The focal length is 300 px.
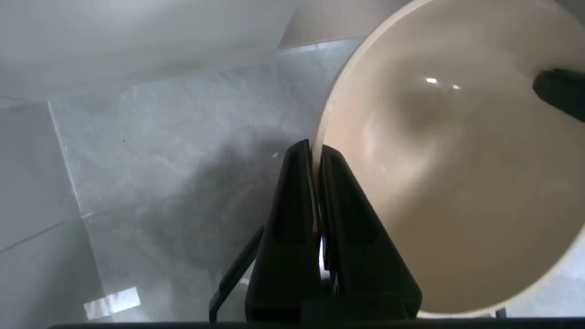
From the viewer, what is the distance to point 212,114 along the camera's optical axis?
61.6cm

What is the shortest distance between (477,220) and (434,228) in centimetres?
2.4

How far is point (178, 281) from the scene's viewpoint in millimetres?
675

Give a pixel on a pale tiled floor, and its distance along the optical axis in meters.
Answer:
(137, 174), 0.612 meters

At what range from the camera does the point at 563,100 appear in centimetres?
13.8

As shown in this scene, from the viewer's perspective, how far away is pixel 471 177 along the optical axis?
6.77 inches

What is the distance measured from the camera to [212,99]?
0.610 m

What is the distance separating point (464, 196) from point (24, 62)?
1.438 ft

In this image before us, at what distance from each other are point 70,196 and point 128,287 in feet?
0.761

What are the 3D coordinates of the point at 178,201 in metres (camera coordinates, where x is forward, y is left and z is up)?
(0.640, 0.242, -0.072)

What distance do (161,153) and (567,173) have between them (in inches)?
24.32

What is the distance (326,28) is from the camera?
1.632 feet

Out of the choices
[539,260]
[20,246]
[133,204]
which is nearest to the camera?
[539,260]

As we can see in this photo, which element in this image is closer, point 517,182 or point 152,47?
point 517,182

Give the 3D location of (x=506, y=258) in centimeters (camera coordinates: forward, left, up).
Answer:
(15.6, -11.4, -4.8)

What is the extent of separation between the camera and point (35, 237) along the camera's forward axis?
0.477m

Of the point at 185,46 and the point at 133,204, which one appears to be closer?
the point at 185,46

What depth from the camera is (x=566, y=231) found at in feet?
0.482
